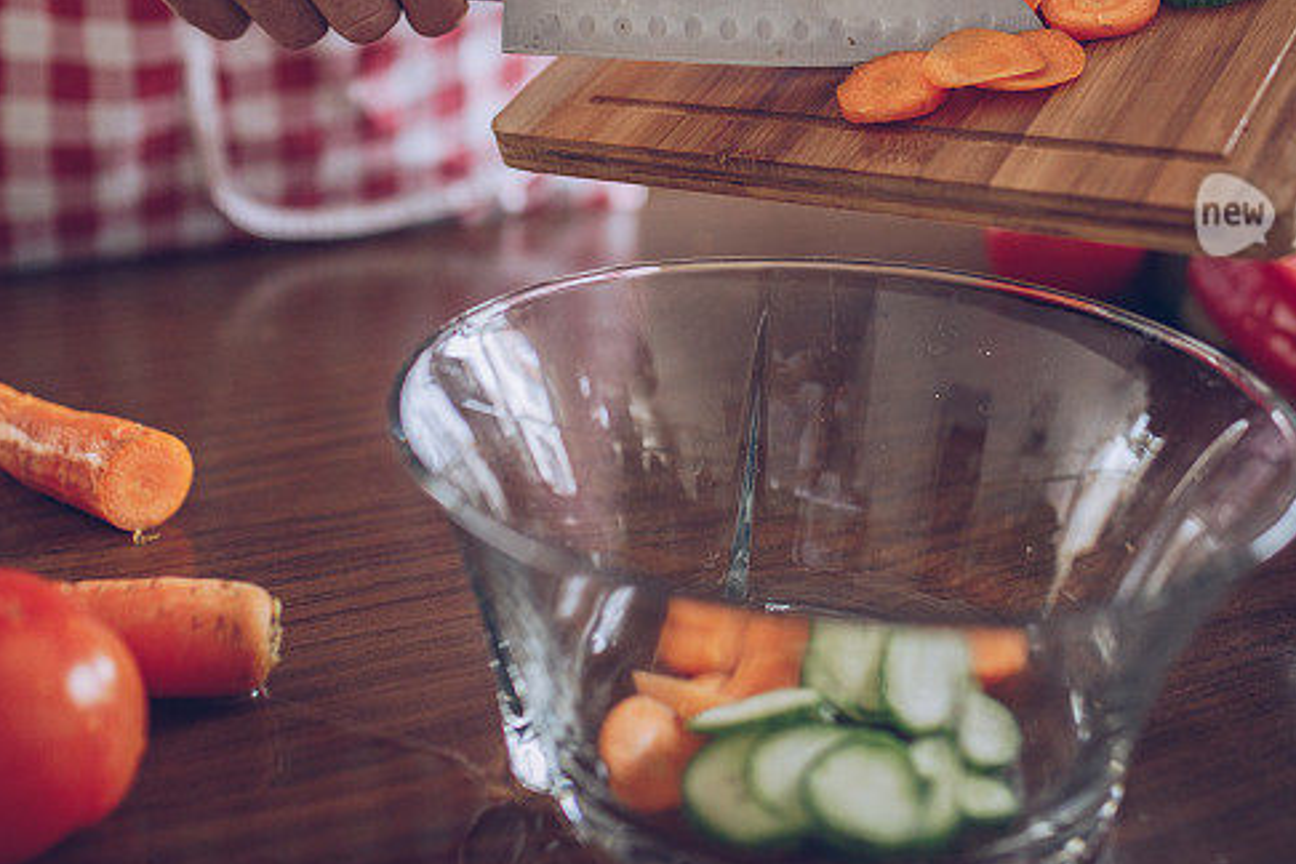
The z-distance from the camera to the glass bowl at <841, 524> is six hundred sixty-three millimetres.
